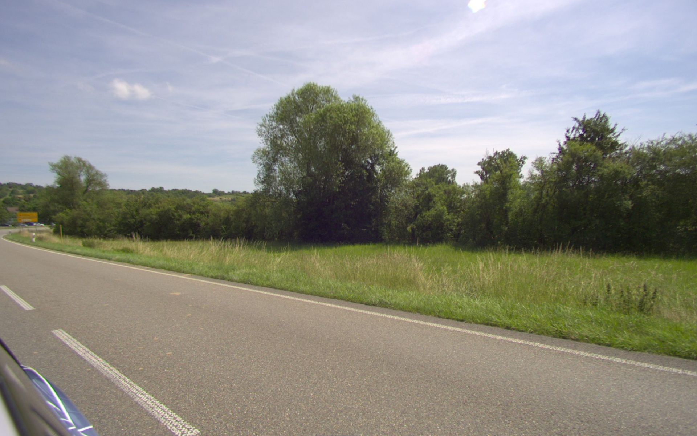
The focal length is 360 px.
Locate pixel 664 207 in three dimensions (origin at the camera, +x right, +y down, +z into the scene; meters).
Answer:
(19.06, -0.55, 21.50)

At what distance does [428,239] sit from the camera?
99.3ft

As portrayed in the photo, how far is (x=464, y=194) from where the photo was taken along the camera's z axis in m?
30.0

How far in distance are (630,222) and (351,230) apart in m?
20.7

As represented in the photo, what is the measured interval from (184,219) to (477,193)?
37.2 metres

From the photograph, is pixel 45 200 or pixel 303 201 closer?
pixel 303 201

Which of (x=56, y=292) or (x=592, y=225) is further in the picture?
(x=592, y=225)

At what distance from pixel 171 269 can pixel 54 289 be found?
3461 millimetres

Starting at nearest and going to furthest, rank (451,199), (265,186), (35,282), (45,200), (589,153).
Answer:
1. (35,282)
2. (589,153)
3. (451,199)
4. (265,186)
5. (45,200)

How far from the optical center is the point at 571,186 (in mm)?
23887

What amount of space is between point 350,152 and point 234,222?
2068cm

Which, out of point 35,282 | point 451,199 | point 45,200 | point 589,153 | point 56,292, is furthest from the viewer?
point 45,200

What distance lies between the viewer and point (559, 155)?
27.3 meters

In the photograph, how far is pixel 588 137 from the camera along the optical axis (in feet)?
80.9

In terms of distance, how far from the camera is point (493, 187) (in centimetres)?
3047

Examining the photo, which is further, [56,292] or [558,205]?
[558,205]

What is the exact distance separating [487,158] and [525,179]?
3.55 m

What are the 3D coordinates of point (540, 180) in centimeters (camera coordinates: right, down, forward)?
(1340, -236, 2453)

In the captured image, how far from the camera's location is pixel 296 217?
1446 inches

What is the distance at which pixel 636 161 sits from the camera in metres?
24.8

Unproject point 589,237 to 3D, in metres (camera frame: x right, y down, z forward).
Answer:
(16.32, 1.33, 24.05)

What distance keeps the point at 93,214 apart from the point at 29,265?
174 feet

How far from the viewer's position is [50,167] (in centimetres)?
7479
